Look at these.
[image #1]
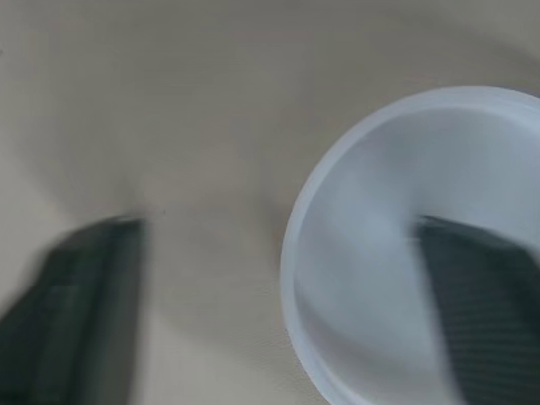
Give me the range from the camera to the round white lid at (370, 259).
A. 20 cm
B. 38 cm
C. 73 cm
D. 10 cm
D
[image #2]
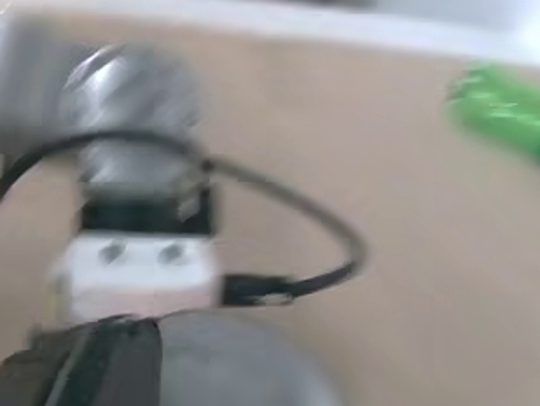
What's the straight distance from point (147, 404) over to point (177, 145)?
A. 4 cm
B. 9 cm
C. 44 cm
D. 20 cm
D
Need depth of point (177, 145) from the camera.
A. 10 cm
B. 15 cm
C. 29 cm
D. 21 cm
C
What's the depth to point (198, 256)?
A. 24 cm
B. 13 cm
A
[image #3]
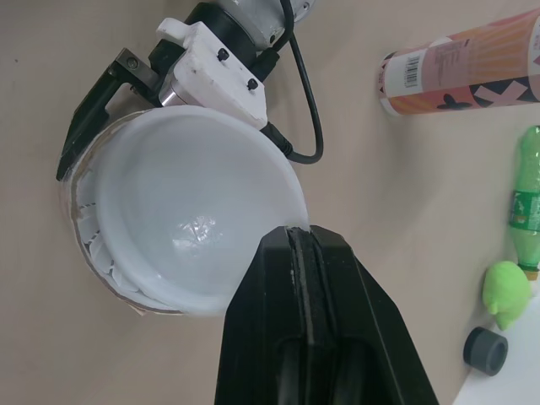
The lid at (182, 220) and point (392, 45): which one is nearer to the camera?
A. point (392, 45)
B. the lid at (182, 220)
B
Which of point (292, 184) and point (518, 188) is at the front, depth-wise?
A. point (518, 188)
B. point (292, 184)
B
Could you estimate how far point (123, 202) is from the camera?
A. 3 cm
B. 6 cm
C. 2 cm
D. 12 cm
D
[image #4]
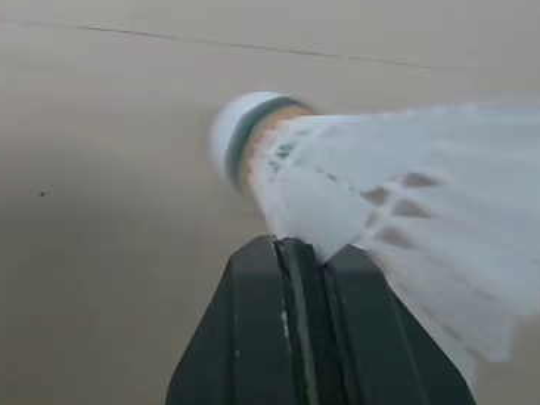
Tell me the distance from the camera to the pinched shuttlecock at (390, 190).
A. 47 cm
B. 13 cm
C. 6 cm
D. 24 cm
B
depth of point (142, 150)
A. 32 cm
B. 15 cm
B
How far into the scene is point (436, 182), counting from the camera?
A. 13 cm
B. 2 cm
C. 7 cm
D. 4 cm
A
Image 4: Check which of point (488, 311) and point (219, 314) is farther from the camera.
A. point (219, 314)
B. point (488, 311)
B
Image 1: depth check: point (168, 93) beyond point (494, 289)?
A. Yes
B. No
A
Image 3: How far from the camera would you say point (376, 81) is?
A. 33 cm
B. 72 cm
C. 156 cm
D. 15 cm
A
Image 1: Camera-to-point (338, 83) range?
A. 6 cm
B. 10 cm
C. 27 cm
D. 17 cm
B
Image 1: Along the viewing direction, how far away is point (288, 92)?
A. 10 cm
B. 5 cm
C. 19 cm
A
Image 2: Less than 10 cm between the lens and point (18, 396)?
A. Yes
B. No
A
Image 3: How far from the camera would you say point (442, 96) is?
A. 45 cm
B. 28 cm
B
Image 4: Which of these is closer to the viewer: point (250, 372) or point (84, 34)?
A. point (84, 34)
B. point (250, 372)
B
